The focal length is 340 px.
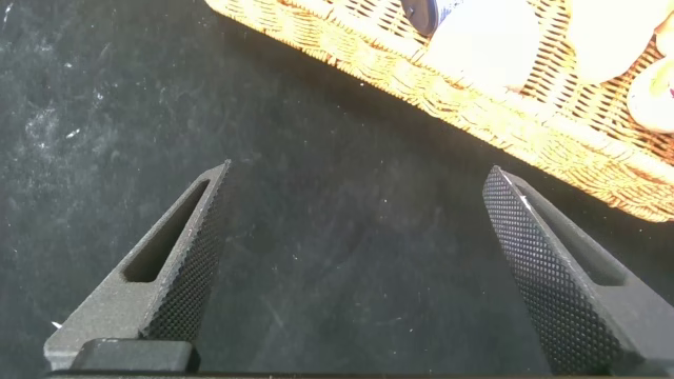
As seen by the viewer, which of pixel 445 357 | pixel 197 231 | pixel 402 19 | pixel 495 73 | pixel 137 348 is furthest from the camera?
pixel 402 19

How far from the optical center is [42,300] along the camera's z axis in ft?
0.829

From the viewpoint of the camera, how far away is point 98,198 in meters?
0.260

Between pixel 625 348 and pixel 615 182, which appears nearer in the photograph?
pixel 625 348

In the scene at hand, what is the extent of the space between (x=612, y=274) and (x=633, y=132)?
0.748 feet

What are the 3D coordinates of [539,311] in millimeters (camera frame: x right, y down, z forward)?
(55, 32, 92)

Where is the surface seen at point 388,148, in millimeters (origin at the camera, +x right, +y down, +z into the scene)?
(39, -33, 254)

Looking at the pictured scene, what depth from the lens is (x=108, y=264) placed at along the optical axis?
0.832 ft

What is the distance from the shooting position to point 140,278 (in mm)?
81

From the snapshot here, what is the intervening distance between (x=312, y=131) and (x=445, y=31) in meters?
0.112

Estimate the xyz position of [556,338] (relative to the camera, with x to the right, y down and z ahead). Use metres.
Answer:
(0.055, 0.036, 0.084)

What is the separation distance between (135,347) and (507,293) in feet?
0.780

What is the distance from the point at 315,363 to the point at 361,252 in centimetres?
8.3

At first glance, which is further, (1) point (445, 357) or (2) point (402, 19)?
(2) point (402, 19)

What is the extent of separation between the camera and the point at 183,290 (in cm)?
8.4

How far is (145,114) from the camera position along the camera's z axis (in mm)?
266

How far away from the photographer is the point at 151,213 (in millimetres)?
256

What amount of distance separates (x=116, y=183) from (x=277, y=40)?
0.167m

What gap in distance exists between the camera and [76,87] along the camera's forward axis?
271 mm

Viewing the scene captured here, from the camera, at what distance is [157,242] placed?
0.294ft

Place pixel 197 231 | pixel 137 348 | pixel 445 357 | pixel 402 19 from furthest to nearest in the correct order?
pixel 402 19, pixel 445 357, pixel 197 231, pixel 137 348

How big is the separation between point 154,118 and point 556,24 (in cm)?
31.3

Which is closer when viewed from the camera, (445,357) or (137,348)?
(137,348)
